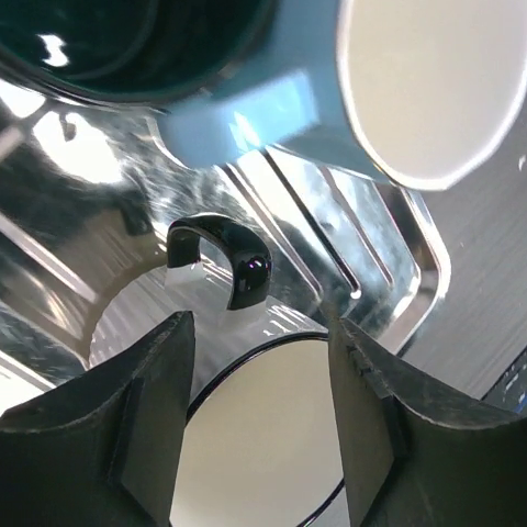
**Is the arm lined up on the light blue cup at (366, 90), give or take 0.04 m?
A. Yes
B. No**
B.

